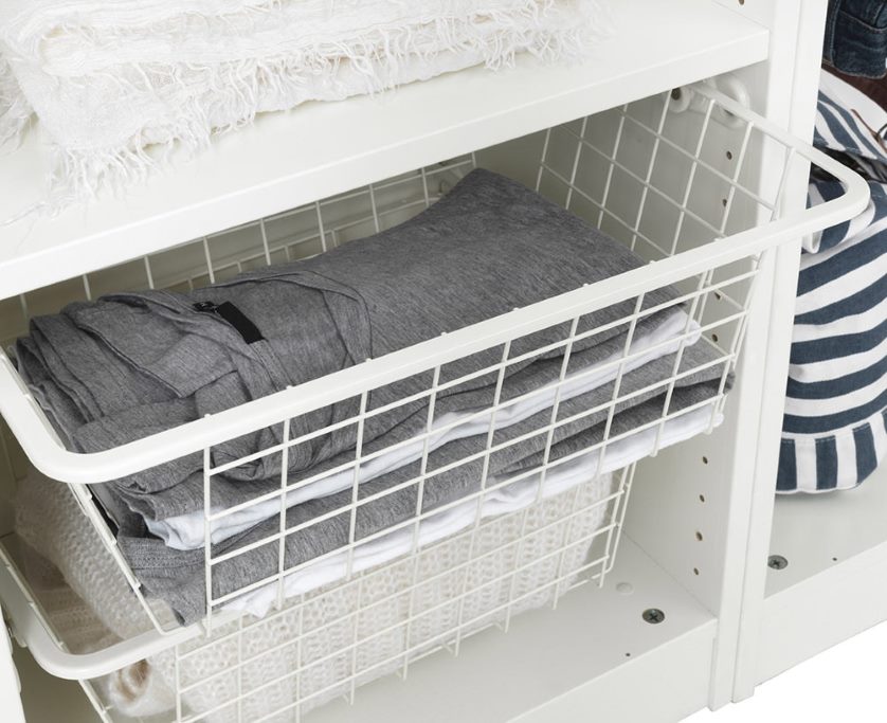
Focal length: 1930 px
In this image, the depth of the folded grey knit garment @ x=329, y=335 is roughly 1.148 m.
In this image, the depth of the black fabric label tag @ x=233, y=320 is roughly 1.145 m.
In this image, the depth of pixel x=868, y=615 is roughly 1.485 m.
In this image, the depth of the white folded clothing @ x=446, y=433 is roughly 1.129 m.
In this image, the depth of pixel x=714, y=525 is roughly 1.339 m.
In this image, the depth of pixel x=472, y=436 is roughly 1.142 m.
